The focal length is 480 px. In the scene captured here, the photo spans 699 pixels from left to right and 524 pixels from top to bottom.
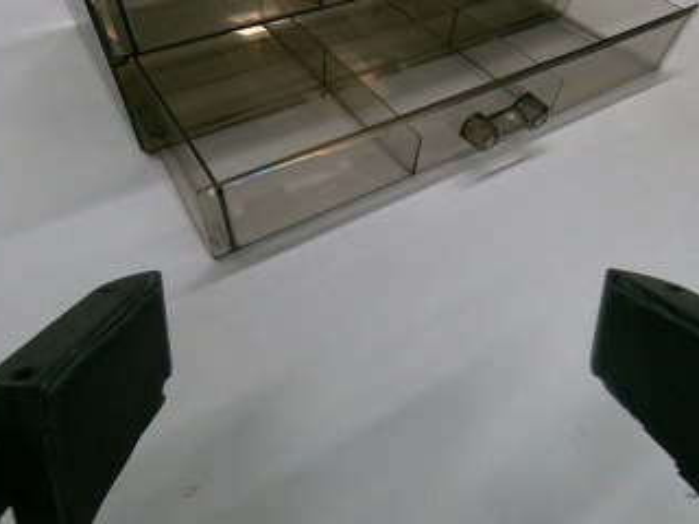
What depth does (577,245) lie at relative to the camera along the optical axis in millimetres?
162

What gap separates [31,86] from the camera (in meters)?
0.212

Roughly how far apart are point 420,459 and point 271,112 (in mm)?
149

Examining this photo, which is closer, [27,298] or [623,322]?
[623,322]

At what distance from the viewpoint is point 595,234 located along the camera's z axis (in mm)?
165

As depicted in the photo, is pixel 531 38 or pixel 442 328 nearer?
pixel 442 328

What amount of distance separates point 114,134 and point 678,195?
220mm

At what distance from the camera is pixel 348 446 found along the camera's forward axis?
0.117 meters

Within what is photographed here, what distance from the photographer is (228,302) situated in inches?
5.61

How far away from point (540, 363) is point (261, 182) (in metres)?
0.094

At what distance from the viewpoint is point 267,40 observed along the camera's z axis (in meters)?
0.179

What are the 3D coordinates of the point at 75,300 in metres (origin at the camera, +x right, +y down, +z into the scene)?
(-0.083, 0.012, 0.140)

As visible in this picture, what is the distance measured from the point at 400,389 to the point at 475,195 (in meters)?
0.082

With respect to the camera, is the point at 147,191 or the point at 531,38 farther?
the point at 531,38

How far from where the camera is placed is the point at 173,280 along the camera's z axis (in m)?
0.147

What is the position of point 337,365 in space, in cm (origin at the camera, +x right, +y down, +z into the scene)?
(-0.3, 2.9, 13.1)

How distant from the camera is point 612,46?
0.635 ft

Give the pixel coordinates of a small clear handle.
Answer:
[503, 121]
